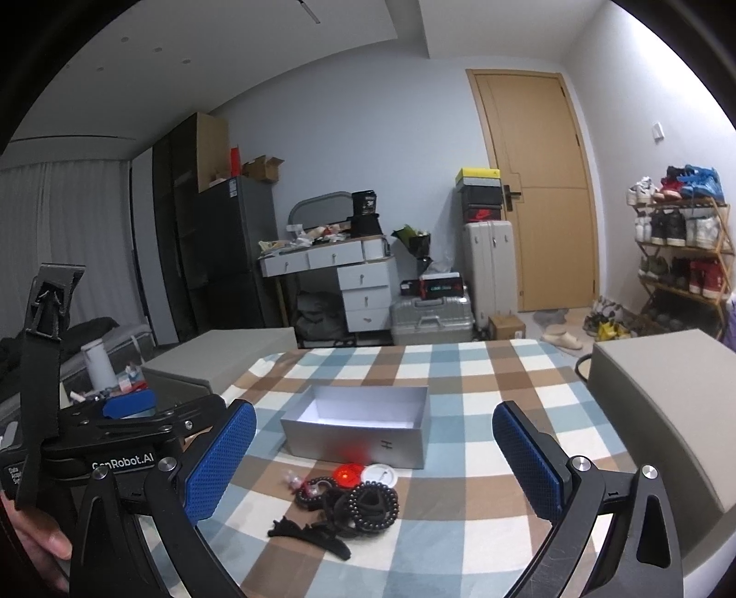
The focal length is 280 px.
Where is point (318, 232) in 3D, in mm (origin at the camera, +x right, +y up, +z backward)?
(-418, 627, -1962)

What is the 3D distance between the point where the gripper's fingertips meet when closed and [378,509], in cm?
15.3

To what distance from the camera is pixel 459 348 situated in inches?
24.98

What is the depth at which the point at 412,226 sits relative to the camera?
83.56 inches

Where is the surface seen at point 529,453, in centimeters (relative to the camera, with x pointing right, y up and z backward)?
(5.0, -4.4, -7.6)

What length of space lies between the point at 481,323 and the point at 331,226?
4.146ft

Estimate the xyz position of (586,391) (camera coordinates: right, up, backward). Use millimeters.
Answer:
(348, -118, -364)

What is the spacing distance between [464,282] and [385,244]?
0.63m

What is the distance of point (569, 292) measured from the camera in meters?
1.98

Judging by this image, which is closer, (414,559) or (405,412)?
(414,559)

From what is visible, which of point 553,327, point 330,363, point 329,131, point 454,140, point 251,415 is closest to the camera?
point 251,415

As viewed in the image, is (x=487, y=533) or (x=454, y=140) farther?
(x=454, y=140)

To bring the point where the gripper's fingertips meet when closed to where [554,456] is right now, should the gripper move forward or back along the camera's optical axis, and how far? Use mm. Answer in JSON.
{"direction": "back", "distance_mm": 61}

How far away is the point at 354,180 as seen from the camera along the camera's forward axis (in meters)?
2.10

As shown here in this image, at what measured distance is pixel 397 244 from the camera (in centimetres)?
213.2

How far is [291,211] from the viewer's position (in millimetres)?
2228

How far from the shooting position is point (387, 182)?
205.7 centimetres

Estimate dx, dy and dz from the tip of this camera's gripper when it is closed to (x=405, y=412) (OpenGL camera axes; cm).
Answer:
(4.0, -9.7, -26.3)

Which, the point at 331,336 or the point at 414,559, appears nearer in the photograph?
the point at 414,559

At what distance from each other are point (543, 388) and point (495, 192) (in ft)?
5.15

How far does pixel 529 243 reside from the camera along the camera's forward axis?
6.439 ft

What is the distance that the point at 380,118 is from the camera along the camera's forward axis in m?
1.90

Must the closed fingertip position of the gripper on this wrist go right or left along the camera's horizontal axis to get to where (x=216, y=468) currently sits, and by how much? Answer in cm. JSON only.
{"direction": "left", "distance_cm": 5.3}

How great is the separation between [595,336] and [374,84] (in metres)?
2.56

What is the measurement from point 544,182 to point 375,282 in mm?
1592

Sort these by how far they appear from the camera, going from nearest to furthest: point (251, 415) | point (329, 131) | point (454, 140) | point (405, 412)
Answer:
point (251, 415)
point (405, 412)
point (454, 140)
point (329, 131)

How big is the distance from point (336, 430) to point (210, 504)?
0.26 metres
